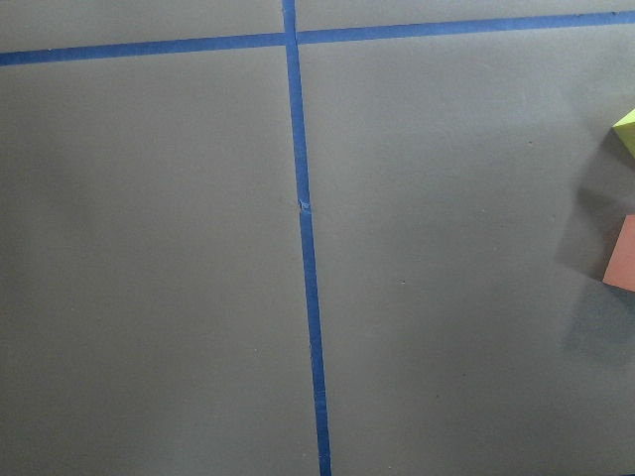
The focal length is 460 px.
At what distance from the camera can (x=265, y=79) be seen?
0.367m

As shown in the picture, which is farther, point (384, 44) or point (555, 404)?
point (555, 404)

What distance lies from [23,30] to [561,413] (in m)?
0.542

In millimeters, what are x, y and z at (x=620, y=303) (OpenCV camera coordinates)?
(258, 55, 390)

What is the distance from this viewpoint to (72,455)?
0.382 meters

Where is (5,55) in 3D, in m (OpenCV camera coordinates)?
(-0.245, -0.145, 0.359)

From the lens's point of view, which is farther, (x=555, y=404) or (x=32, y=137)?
(x=555, y=404)

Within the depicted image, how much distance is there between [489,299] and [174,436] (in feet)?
0.943

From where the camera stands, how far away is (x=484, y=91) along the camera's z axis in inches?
14.72

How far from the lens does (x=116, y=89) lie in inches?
14.33

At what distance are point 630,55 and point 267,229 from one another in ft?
1.085

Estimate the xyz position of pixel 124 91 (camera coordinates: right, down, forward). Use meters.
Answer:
(-0.153, -0.117, 0.364)

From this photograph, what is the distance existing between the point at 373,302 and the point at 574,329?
0.174m

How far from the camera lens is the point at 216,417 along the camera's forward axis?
0.384 metres

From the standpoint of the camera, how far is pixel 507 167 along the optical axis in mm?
379

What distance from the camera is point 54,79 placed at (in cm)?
36.2

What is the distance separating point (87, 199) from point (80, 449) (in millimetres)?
208

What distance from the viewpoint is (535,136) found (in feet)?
1.239

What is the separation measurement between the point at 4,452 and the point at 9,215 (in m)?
0.197

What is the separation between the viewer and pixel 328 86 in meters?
0.369
